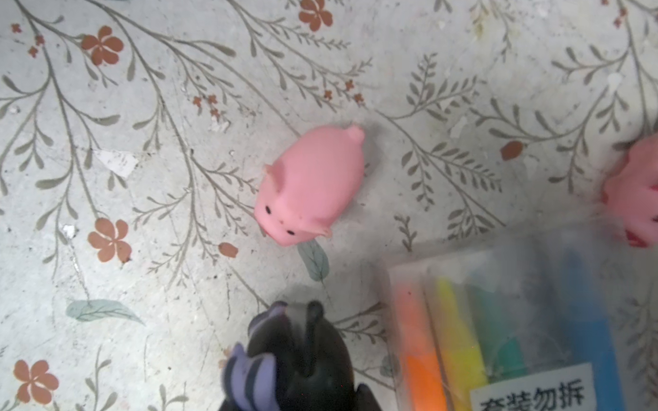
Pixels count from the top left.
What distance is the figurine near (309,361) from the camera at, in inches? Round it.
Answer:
Roughly 3 inches.
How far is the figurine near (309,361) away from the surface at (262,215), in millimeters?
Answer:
~53 millimeters
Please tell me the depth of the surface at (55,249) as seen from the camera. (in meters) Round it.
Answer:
I'd say 0.12 meters.
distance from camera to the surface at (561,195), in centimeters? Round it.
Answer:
15 centimeters, roughly.
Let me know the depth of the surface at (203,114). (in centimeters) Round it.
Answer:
Approximately 13 centimeters.
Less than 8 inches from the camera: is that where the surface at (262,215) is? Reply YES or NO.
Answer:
YES
